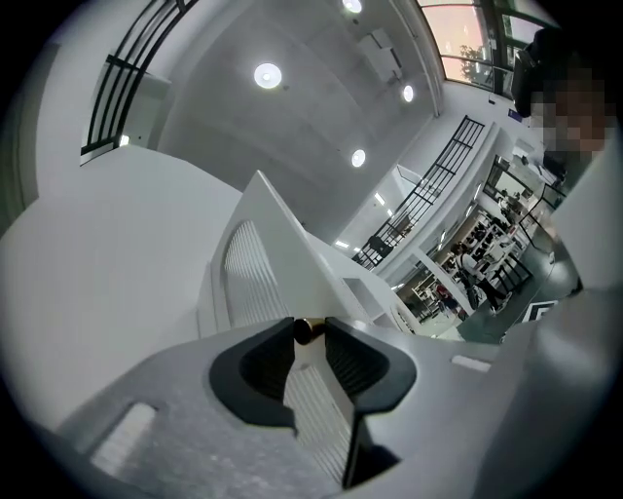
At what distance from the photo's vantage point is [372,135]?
15.259 feet

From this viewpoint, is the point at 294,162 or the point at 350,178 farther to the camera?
the point at 350,178

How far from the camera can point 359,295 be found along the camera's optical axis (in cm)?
103.9

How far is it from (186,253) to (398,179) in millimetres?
7699

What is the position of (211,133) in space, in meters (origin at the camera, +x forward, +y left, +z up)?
(2.829, 2.595, 3.015)

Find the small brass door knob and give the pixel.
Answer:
(303, 330)

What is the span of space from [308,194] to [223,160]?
10.456ft

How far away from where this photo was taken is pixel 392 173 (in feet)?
18.185

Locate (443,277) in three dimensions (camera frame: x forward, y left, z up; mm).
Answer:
(3198, -3656, -815)

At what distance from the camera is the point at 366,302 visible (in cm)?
99.3

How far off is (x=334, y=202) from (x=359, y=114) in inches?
138.73

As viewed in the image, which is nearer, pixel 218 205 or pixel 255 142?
pixel 218 205

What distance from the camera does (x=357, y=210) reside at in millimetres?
6077

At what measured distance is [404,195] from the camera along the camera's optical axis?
6490 millimetres

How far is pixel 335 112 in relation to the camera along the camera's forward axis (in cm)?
371.7

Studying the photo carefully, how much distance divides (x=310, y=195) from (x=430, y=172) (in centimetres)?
457.4

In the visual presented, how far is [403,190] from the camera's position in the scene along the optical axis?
6307mm

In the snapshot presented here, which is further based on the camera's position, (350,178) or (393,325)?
(350,178)
